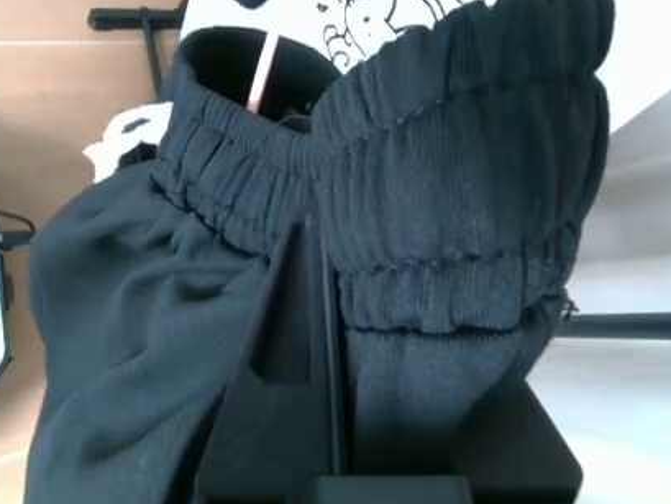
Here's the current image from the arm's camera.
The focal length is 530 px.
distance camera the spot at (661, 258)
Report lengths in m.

Roughly 0.550 meters from the viewpoint.

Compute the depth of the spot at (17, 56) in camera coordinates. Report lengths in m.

It's 1.082 meters away.

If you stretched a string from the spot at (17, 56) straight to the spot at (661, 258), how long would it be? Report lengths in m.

The distance is about 1.224 meters.

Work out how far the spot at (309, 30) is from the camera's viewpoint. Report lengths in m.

0.662 meters, roughly.

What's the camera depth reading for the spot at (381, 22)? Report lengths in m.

The depth is 0.578 meters.

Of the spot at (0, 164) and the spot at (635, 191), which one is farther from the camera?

The more distant is the spot at (0, 164).

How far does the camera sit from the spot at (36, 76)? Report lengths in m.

I'd estimate 1.098 meters.

